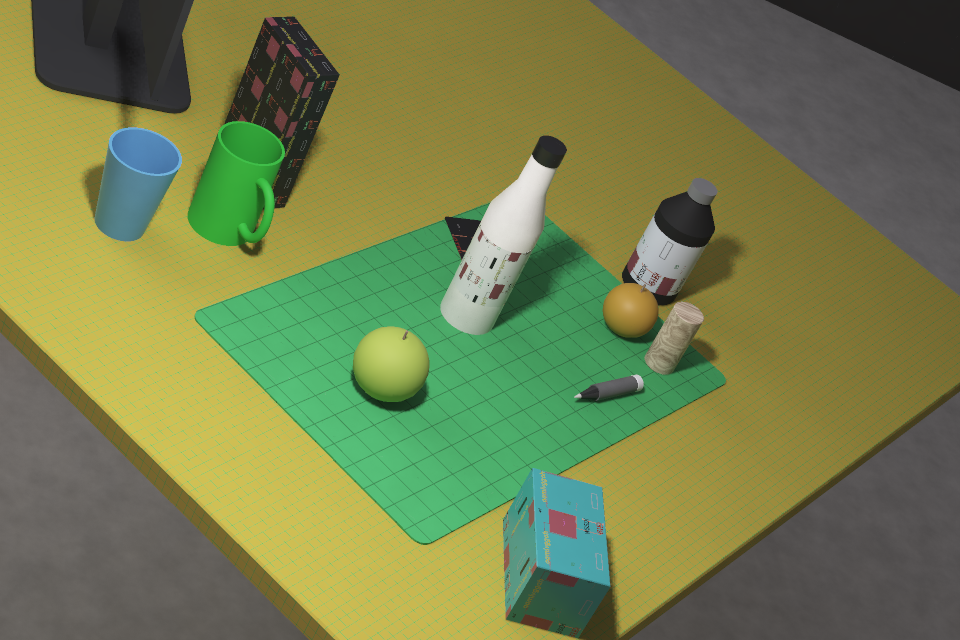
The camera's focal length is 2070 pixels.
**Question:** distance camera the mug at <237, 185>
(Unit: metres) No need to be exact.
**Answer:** approximately 2.1 m

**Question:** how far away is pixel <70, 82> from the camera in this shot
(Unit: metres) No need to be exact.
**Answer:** approximately 2.2 m

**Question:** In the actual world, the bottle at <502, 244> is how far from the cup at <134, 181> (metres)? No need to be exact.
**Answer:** approximately 0.4 m

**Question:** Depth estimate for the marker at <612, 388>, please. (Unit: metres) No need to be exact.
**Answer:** approximately 2.1 m

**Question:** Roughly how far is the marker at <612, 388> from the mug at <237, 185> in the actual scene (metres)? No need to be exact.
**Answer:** approximately 0.4 m

